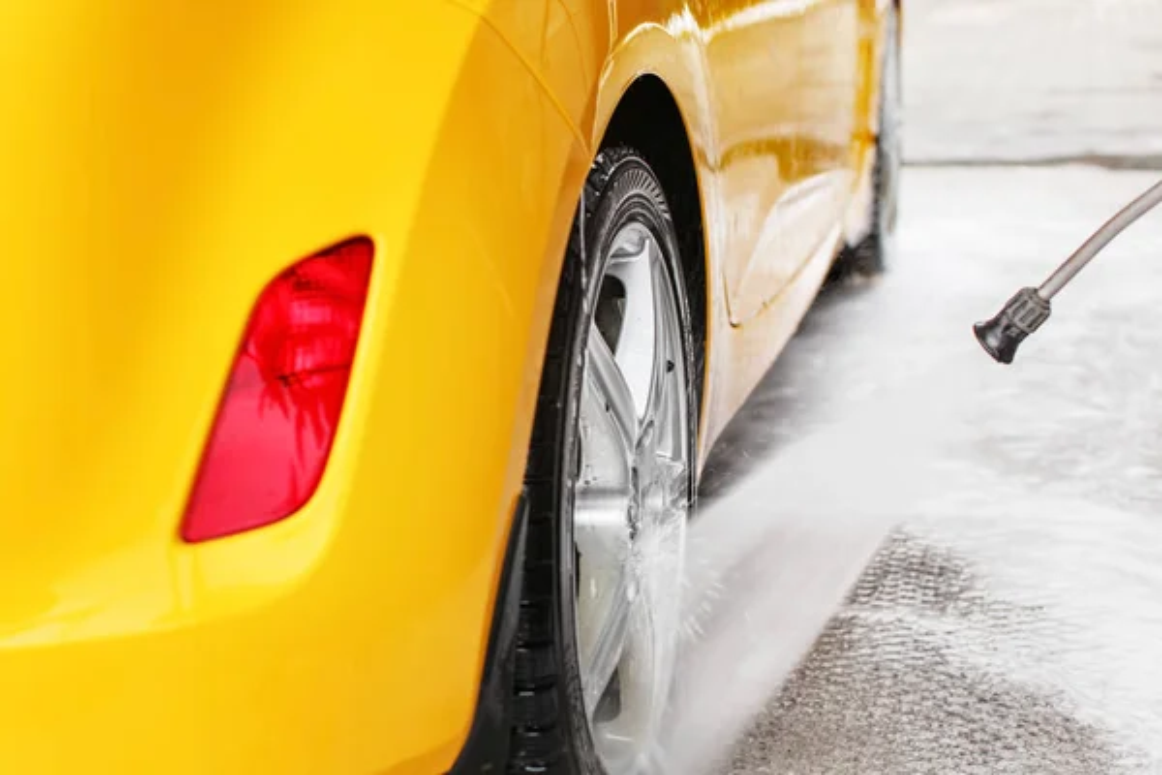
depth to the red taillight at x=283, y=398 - 1328 mm
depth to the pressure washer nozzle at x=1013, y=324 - 2484 mm
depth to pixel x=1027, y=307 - 2469 mm
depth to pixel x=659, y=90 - 1767 mm
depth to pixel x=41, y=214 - 1298 mm
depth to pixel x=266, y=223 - 1330 mm
